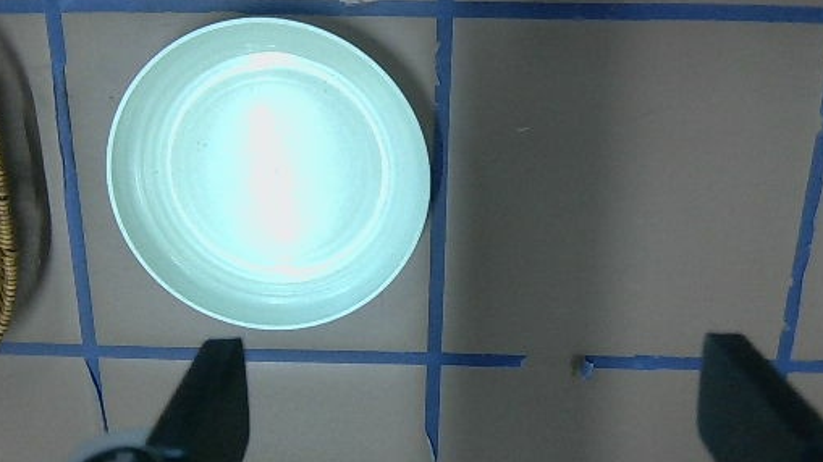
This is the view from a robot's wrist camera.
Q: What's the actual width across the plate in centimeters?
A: 19.6 centimeters
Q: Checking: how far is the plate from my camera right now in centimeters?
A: 47.6 centimeters
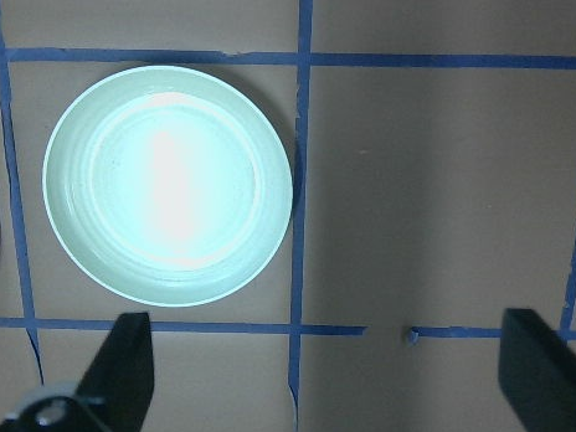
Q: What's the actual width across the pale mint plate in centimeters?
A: 19.6 centimeters
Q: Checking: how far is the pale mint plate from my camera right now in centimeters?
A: 47.4 centimeters
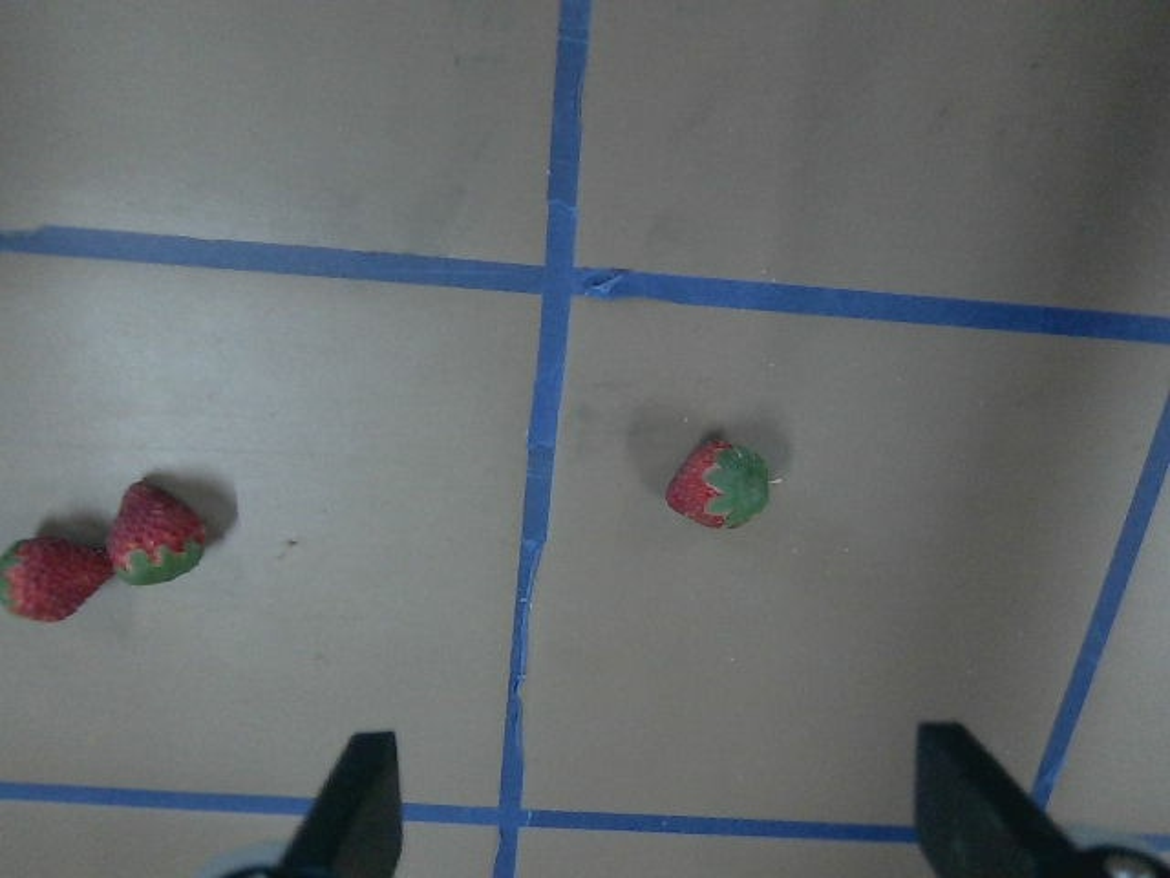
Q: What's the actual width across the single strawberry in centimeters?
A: 3.3 centimeters
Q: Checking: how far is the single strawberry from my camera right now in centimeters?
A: 29.4 centimeters
